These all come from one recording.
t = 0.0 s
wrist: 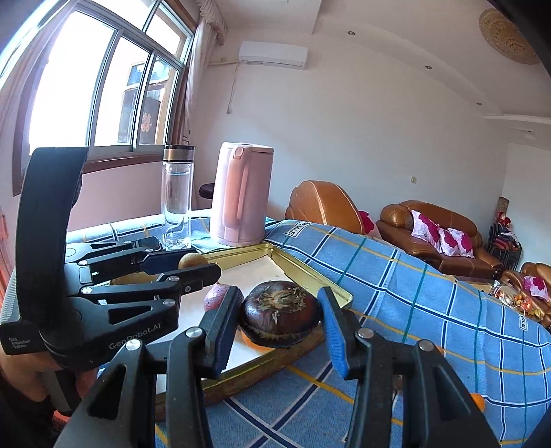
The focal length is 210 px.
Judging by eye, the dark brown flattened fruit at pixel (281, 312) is 9.6 cm from the camera.
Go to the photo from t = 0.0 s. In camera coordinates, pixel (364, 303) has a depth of 33.6 cm.
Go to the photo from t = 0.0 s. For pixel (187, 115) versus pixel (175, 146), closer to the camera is pixel (175, 146).
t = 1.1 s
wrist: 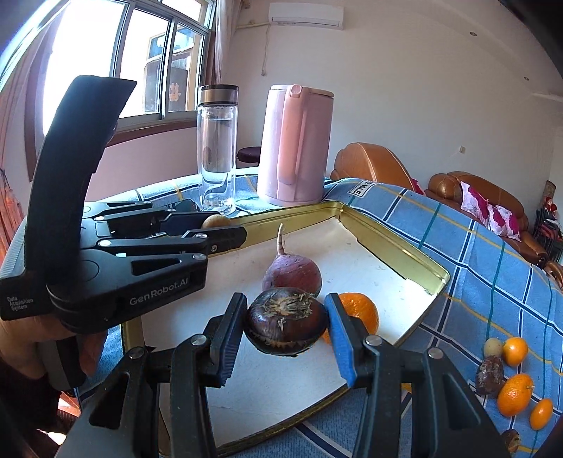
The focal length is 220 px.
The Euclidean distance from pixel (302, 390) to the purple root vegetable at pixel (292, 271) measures 9.1 cm.
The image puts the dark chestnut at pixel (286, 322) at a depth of 9.5 cm.
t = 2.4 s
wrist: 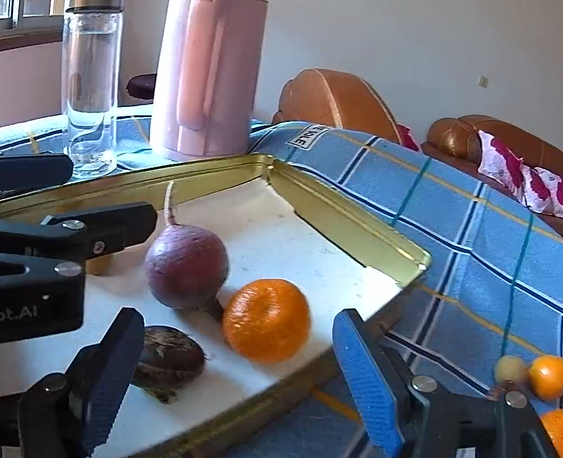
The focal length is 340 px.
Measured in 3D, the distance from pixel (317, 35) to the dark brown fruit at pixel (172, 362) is 248.1 cm.
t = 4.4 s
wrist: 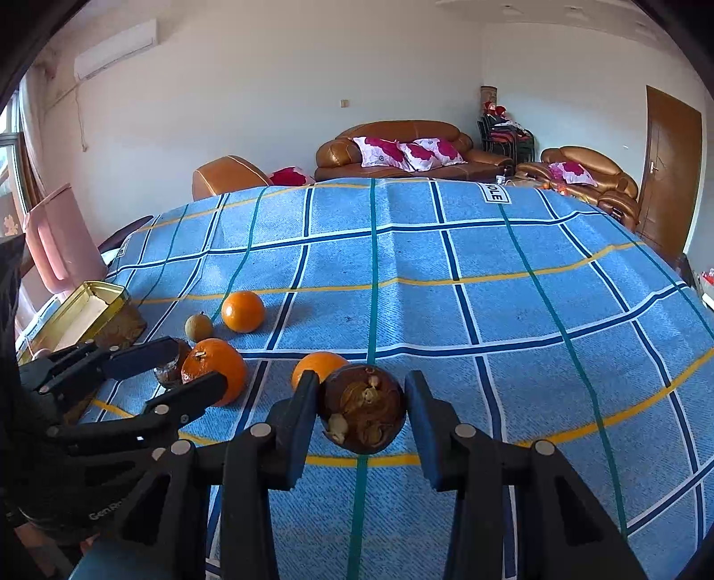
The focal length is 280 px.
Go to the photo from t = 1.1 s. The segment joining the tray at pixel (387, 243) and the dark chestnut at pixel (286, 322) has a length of 20.9 cm.
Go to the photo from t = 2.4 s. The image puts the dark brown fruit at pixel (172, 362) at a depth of 13.7 cm.
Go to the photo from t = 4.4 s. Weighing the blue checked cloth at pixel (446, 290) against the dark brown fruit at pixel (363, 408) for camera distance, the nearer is the dark brown fruit.
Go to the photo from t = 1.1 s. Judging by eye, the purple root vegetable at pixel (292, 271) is 16.8 cm from the camera.
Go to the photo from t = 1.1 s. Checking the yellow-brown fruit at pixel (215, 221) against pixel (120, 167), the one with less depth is the yellow-brown fruit at pixel (215, 221).
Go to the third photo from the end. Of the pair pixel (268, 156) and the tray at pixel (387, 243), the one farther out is pixel (268, 156).
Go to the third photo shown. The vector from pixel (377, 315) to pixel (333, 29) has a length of 245.5 cm.
